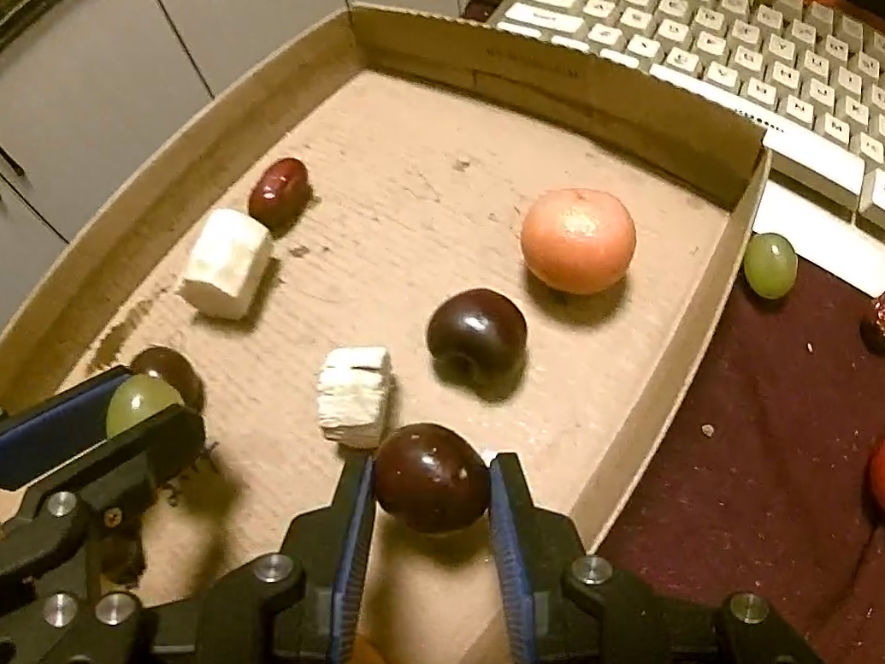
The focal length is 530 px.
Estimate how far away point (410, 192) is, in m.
0.200
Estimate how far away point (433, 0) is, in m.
1.168
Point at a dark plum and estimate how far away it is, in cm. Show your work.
Location: (433, 479)
Edges: (382, 446), (483, 514)
Size in pixels = sqrt((483 - 382)^2 + (514 - 446)^2) = 122 px
Physical size ≈ 2.7 cm
Depth = focal length * physical size / size in pixels = 530 * 2.7 / 122 = 11.7 cm
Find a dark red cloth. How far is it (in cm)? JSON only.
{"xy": [820, 545], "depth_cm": 12.2}
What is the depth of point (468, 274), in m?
0.179
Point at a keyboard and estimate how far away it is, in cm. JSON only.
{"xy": [776, 56], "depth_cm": 17.7}
